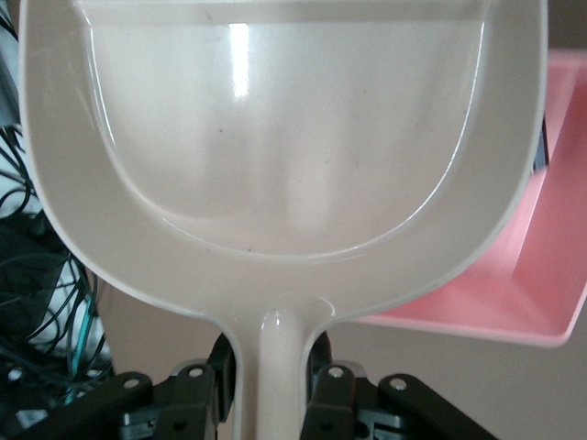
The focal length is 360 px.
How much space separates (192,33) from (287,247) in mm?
121

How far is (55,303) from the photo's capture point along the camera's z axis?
20.20 inches

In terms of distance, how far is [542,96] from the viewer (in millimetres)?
149

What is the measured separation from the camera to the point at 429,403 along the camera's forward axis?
100 millimetres

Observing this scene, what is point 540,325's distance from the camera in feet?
1.098

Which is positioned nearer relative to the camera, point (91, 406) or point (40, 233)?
point (91, 406)

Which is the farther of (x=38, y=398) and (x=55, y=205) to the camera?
(x=38, y=398)

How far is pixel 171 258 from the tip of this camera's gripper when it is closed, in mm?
67

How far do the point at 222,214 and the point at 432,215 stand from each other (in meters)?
0.110

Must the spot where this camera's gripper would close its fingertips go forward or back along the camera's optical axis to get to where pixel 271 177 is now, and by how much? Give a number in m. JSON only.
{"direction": "forward", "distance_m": 0.029}

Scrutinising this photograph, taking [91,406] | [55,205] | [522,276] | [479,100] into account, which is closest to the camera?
[91,406]

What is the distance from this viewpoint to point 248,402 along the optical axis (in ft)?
0.427

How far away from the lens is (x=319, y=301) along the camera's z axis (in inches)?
6.09

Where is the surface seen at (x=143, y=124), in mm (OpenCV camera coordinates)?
(-81, -53, 188)

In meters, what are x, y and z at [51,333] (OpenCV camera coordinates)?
(-0.366, 0.164, 0.527)

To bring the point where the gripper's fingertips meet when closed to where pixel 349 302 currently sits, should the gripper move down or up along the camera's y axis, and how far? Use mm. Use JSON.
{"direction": "up", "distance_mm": 30}

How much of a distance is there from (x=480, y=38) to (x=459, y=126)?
0.146ft

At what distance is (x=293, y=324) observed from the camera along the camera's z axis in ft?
0.462

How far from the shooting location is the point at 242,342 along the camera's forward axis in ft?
0.444

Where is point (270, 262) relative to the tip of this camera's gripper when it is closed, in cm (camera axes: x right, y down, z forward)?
(-0.3, -4.2, 1.9)

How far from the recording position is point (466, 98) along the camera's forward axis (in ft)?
0.598

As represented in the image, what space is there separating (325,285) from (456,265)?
0.057 metres

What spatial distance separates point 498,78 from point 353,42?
0.238 feet

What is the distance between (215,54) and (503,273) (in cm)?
38.7

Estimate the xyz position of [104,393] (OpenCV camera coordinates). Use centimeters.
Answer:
(-5.7, 5.0, 10.4)

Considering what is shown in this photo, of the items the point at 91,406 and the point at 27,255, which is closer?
the point at 91,406

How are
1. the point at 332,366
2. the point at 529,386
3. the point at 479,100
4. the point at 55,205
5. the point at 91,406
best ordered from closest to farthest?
1. the point at 91,406
2. the point at 332,366
3. the point at 55,205
4. the point at 479,100
5. the point at 529,386
